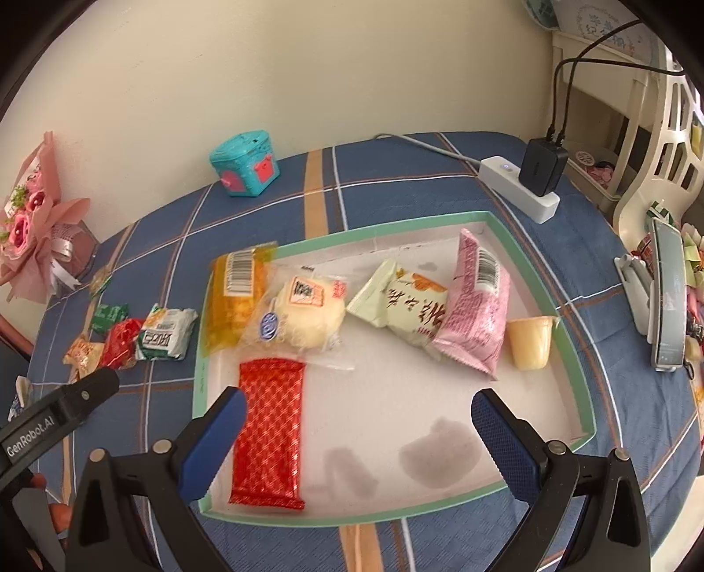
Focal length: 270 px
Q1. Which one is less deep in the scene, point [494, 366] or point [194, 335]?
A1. point [494, 366]

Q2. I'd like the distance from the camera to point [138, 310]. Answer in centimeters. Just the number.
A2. 27.8

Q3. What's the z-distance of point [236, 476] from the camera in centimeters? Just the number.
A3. 15.9

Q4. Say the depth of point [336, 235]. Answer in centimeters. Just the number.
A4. 24.9

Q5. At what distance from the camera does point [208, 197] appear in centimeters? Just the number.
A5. 39.5

